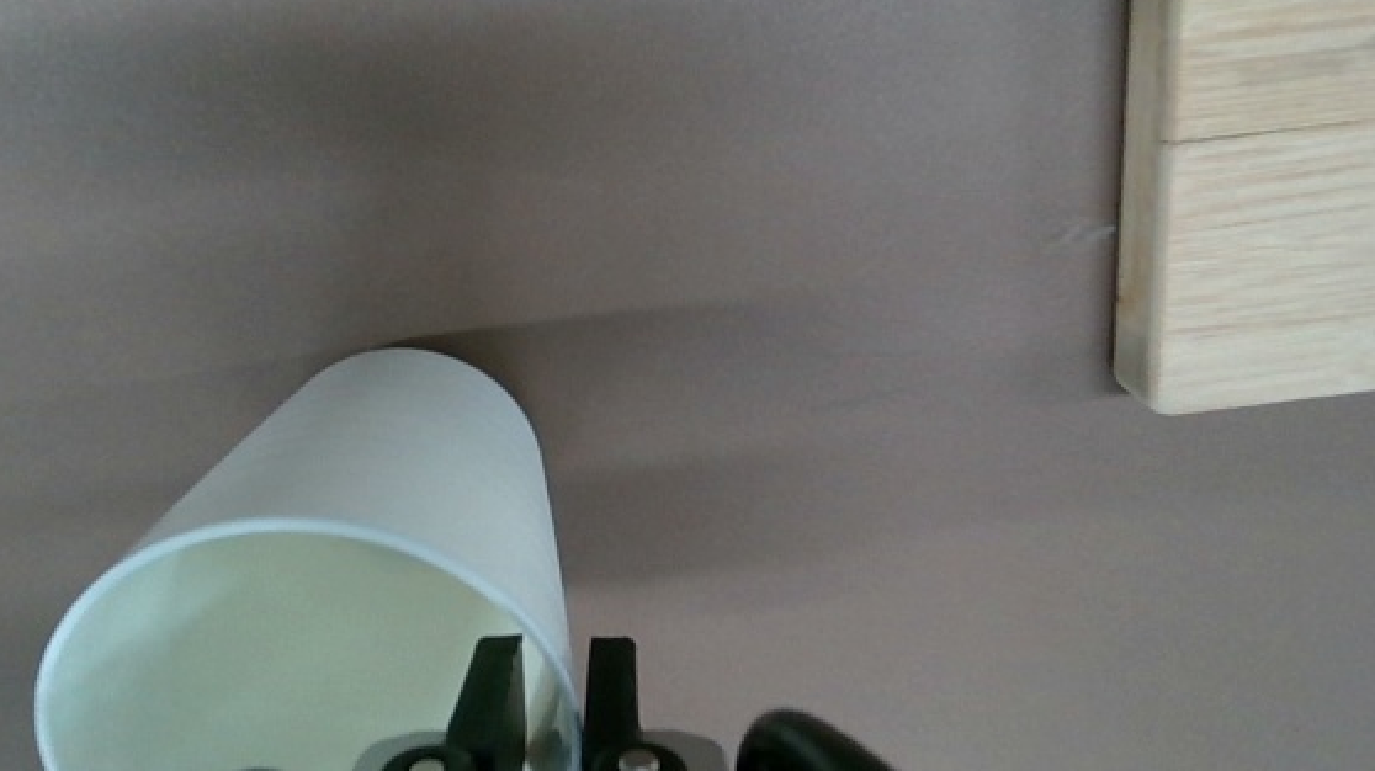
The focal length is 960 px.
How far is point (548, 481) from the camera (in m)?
0.204
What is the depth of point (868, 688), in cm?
22.5
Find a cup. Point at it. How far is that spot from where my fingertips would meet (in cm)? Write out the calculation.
Where the fingertips would meet: pixel (548, 688), depth ~ 16.4 cm
Cup: pixel (296, 619), depth ~ 18.4 cm
Forward = object depth - fingertip depth = 18.4 - 16.4 = 2.0 cm
Right of the fingertips ~ -5.0 cm
Down from the fingertips ~ -0.6 cm
Straight-line distance = sqrt(forward**2 + right**2 + down**2) = sqrt(2.0**2 + (-5.0)**2 + (-0.6)**2) = 5.4 cm
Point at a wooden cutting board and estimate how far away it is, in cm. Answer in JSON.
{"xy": [1260, 60], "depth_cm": 16.2}
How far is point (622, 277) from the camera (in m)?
0.187
